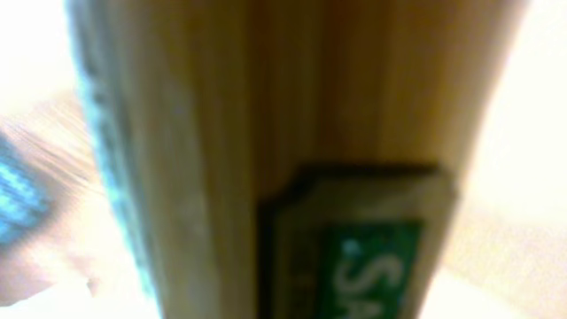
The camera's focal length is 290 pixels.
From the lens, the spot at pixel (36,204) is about 50.9 centimetres away.
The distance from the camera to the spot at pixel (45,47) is 80.6 centimetres.
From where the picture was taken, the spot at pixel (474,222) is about 41.1 centimetres away.
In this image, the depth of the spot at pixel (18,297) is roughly 46.8 centimetres.
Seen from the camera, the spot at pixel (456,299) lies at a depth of 45.7 centimetres.
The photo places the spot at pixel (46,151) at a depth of 71.0 centimetres.
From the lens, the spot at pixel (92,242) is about 53.5 centimetres away.
